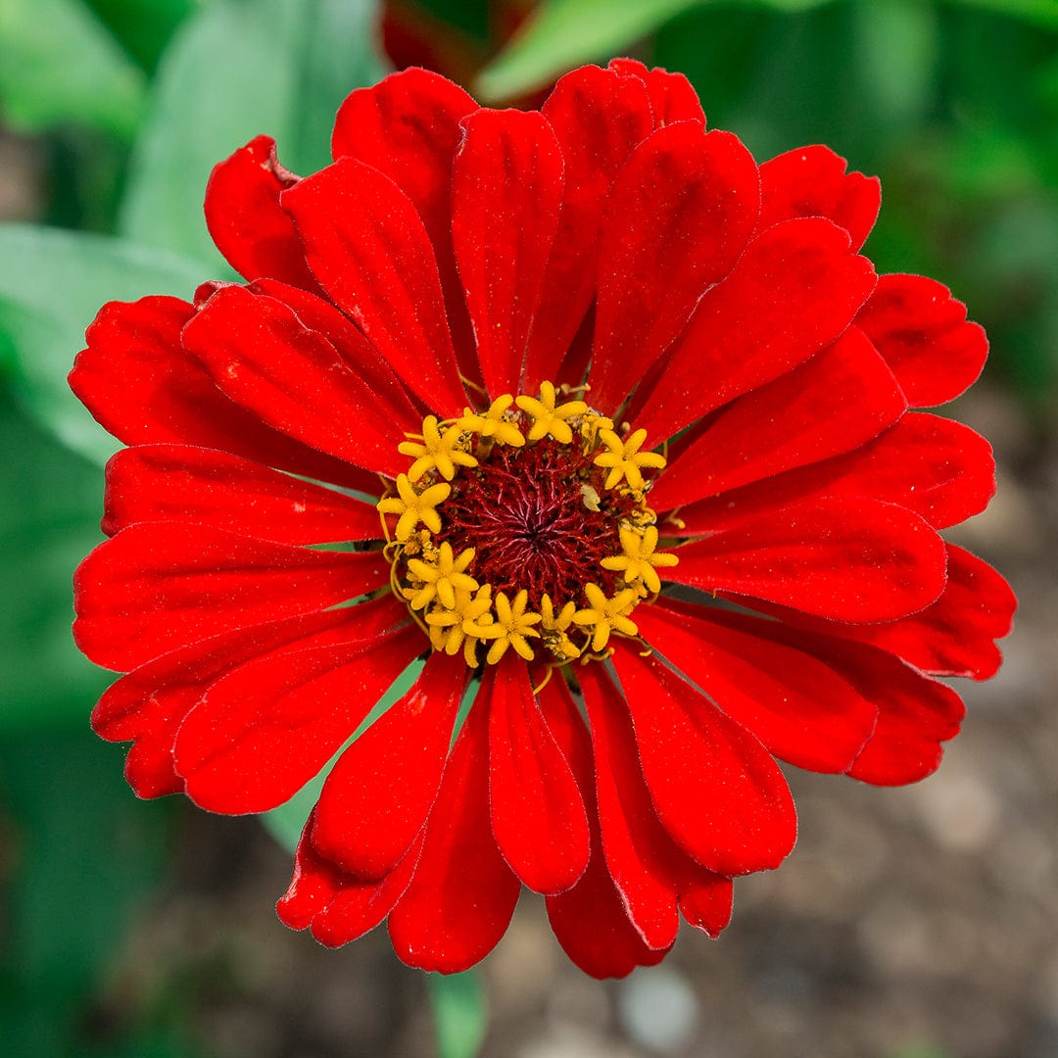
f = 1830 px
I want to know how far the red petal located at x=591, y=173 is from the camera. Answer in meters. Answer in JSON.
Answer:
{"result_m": 0.129}
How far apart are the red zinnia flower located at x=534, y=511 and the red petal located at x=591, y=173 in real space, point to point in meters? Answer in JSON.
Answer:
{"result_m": 0.025}
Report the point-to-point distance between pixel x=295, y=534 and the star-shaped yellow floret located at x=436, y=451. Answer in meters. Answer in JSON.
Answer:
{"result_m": 0.012}
